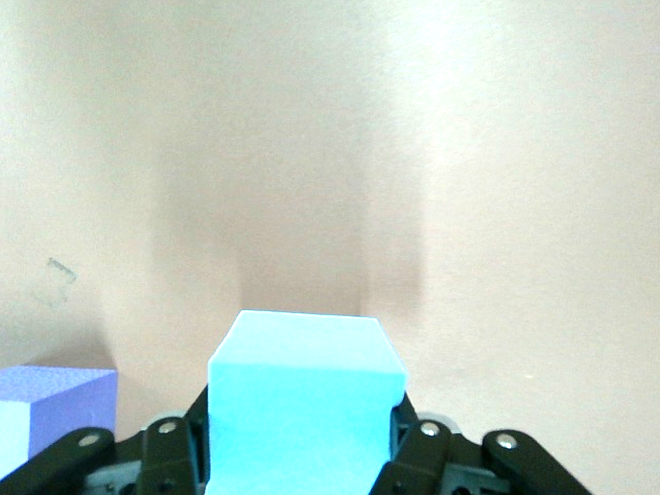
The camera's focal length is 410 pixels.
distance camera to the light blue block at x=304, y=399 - 0.119 m
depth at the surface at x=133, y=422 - 0.222 m
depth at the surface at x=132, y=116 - 0.235 m
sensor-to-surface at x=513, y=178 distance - 0.216 m
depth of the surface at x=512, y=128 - 0.218 m
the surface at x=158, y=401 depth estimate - 0.222 m
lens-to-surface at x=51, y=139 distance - 0.238 m
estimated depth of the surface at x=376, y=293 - 0.217 m
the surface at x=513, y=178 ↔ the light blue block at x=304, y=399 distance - 0.165 m
